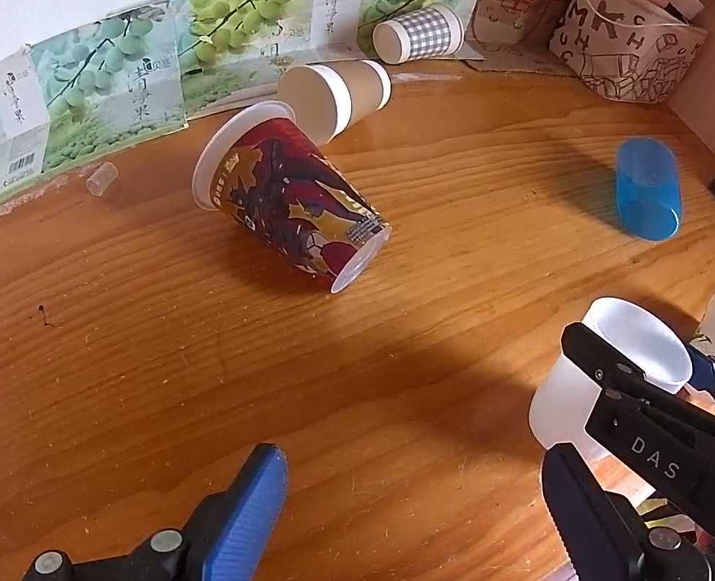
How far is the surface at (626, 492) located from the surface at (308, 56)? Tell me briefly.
Looks like 51.5 centimeters.
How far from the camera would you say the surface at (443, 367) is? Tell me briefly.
Looks like 26.9 centimeters.
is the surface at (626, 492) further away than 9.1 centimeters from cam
Yes
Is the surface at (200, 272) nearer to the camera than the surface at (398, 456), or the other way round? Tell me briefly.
the surface at (398, 456)
